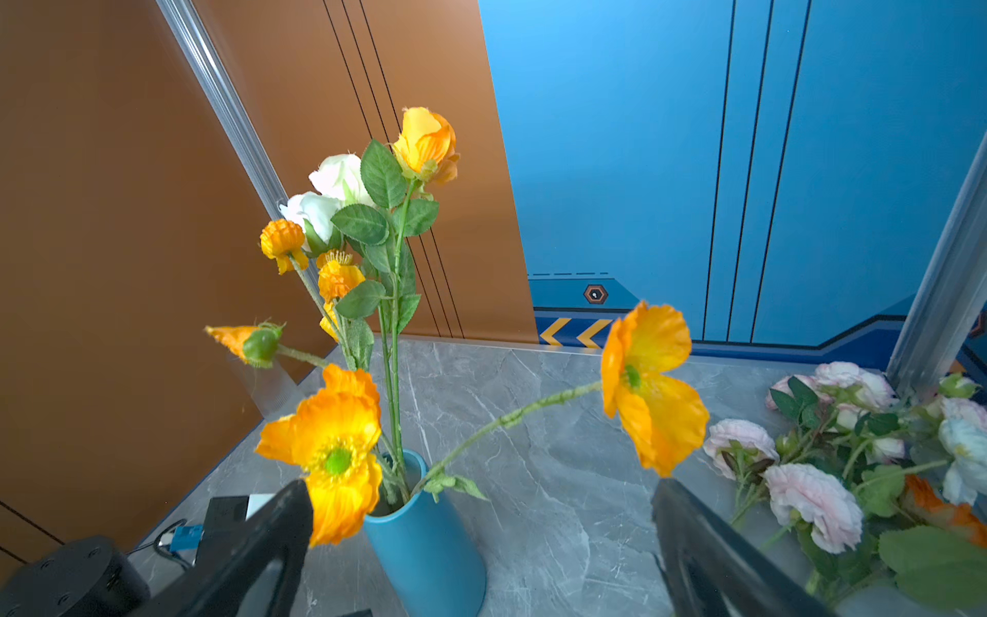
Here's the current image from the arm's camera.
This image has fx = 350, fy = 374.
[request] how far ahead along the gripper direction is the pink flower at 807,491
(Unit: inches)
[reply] 6.7 inches.
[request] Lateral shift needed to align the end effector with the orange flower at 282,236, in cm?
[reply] Left 15.7 centimeters.
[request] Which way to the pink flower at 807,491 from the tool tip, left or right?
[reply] Right.
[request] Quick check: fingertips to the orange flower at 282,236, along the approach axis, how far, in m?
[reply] 0.211 meters.
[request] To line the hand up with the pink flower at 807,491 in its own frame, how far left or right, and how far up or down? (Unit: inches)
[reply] Right 13.3 inches / down 9.4 inches.
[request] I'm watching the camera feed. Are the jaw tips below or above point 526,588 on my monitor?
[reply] Above.
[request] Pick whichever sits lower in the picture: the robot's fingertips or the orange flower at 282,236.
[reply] The robot's fingertips.
